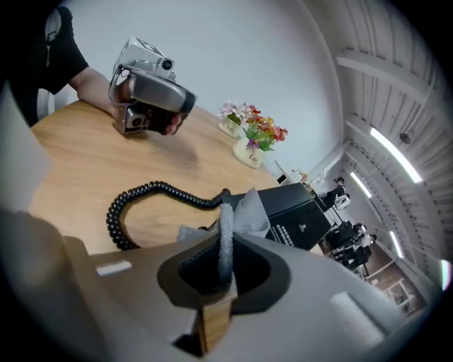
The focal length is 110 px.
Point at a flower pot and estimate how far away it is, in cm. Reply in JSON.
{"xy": [250, 156], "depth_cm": 36.9}
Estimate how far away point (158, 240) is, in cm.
8.7
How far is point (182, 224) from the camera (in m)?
0.11
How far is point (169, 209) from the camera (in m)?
0.12
